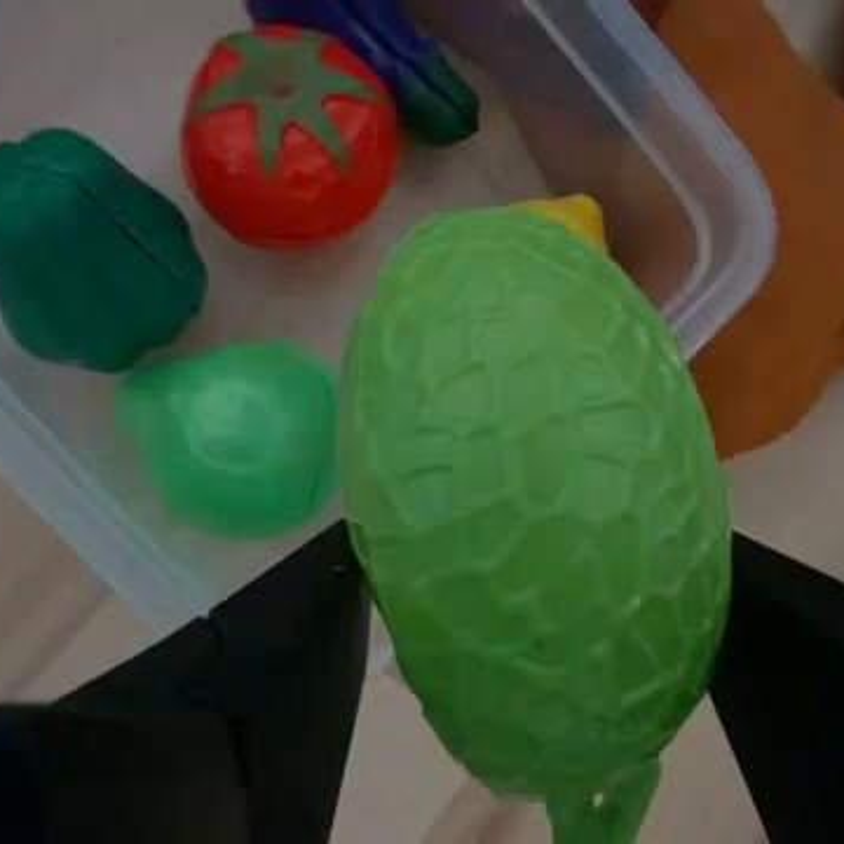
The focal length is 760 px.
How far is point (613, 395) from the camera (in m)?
0.070
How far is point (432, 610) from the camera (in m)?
0.072
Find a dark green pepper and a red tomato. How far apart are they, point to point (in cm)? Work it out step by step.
Dark green pepper: pixel (80, 233), depth ≈ 16.0 cm
Red tomato: pixel (289, 127), depth ≈ 17.4 cm
Gap in the image plane ≈ 5.0 cm
Depth gap = 17.4 - 16.0 = 1.4 cm
Total distance = √(gap in the image plane² + depth gap²) = √(5.0² + 1.4²) = 5.2 cm
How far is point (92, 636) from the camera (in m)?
0.201
